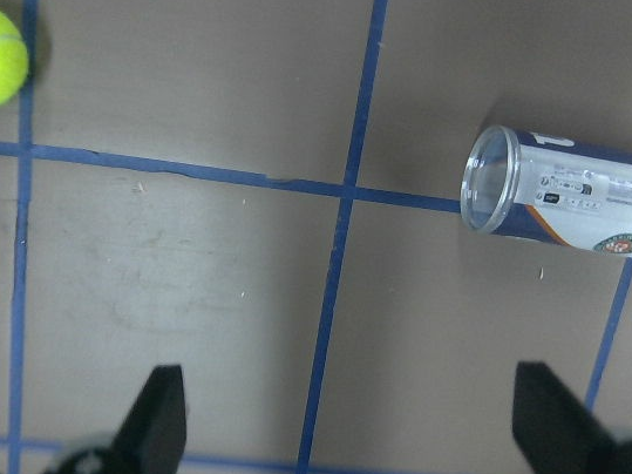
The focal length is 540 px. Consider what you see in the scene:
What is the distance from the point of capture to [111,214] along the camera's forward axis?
41.7 centimetres

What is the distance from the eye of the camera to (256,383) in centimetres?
45.0

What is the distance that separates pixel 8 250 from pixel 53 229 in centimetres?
3.9

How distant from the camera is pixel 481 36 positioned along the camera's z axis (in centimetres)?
42.2

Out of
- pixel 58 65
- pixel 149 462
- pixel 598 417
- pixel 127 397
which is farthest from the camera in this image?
pixel 598 417

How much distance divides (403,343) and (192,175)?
0.722 feet

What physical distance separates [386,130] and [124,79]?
20.1 cm

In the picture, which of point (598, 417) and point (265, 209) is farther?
point (598, 417)

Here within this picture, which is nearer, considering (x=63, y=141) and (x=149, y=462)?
(x=149, y=462)

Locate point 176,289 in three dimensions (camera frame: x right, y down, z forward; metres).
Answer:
(-0.112, 0.042, 0.431)

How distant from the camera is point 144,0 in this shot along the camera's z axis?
39.5 cm

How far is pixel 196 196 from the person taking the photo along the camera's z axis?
1.380ft

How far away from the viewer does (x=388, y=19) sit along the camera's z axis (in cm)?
41.3

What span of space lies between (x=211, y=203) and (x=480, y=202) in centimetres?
20.4

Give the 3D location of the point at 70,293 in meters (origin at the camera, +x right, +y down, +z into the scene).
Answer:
(-0.194, 0.045, 0.424)

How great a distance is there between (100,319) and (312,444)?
0.206 meters

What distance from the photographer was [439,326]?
456mm

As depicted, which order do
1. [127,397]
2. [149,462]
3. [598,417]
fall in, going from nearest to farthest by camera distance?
[149,462]
[127,397]
[598,417]

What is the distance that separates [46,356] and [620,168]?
45.4 cm

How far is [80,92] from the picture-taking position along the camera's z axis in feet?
1.315

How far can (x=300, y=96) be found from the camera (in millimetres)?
416

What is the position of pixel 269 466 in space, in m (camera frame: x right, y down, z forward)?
(-0.040, 0.197, 0.463)

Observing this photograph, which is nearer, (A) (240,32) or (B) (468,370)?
(A) (240,32)
